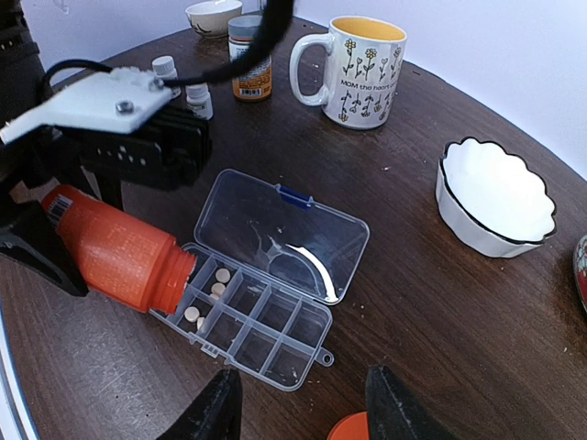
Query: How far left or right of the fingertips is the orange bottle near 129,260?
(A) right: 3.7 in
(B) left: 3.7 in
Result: (B)
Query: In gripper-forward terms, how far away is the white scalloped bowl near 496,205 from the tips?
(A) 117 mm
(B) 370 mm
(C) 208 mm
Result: (C)
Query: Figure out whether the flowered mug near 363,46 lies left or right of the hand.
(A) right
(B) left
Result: (A)
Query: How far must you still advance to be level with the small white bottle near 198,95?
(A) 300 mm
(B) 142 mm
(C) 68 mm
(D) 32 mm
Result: (A)
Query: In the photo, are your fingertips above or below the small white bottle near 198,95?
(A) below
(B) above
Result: (A)
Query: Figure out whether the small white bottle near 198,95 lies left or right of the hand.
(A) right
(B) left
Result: (B)
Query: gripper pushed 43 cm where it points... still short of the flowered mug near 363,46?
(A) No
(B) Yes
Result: (A)
